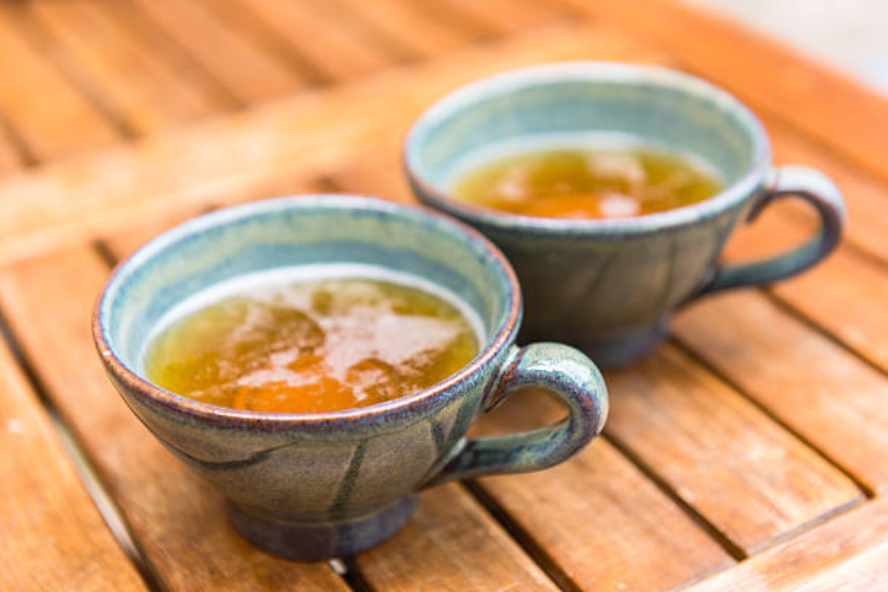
Query: how far apart the cup rim @ (x=301, y=420) and the cup foot @ (x=321, y=533)
Result: ~63 mm
Query: Tell me if point (x=111, y=218) is farther away than the cup rim @ (x=301, y=420).
Result: Yep
Query: what depth is the cup foot @ (x=321, y=533) at
Result: ~472 mm
Query: Distance of the sharply focused ceramic cup @ (x=363, y=444) from camera < 200 mm?
Result: Nope
Query: Estimate depth: point (x=241, y=366).
Result: ~477 mm
Query: Tell me the distance from the viewpoint to point (x=256, y=153).
Result: ~673 mm
Query: the depth at point (x=698, y=248)?
Result: ~514 mm
Query: The sharply focused ceramic cup @ (x=363, y=444) from point (x=256, y=153), distance?
Result: ~267 mm
